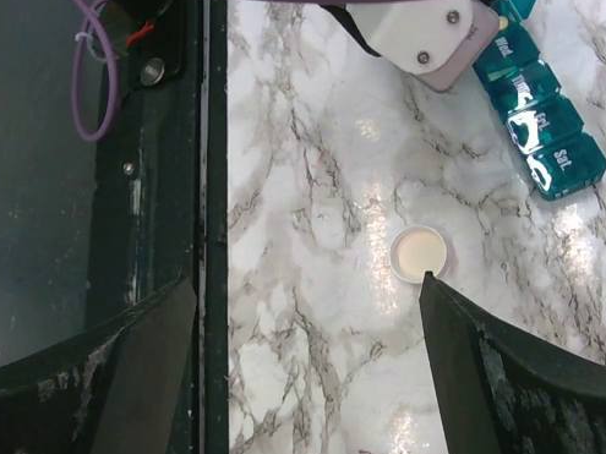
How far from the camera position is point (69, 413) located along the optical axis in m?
0.080

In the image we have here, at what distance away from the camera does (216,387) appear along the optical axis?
38.6 centimetres

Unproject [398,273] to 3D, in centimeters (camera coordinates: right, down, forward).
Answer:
(6.7, 3.3, 33.4)

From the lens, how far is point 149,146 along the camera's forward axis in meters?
0.472

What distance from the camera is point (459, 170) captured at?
0.331 m

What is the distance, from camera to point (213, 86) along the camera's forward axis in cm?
46.1

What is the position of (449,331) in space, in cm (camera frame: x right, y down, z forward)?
(3.6, 2.5, 11.6)

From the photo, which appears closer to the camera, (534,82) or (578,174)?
(578,174)

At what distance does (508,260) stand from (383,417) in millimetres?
133

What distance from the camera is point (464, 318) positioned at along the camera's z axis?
105 millimetres

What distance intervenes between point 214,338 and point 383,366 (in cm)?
14.6

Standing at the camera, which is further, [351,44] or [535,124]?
[351,44]

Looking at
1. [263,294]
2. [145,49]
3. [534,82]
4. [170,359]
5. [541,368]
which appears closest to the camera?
[541,368]

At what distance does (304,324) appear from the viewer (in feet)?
1.175

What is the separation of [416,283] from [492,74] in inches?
5.85

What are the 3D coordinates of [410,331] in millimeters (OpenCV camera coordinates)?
(73, 70, 322)

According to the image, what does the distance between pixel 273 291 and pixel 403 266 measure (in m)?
0.105

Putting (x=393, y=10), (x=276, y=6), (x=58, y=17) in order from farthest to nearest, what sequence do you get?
(x=58, y=17)
(x=276, y=6)
(x=393, y=10)

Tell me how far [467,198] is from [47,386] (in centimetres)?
29.5

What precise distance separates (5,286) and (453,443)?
1.774ft

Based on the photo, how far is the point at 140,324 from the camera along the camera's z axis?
0.360ft

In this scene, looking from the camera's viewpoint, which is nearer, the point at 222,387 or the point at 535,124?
the point at 535,124

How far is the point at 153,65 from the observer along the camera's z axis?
0.490 metres
